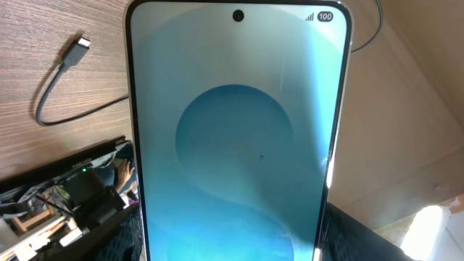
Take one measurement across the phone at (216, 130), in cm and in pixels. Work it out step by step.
Real span ≈ 7.0 cm
Edges: (133, 130), (336, 130)
Span in the image = 336 − 133 = 203 px
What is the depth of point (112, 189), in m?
0.488
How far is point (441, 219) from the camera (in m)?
2.090
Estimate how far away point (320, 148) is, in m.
0.081
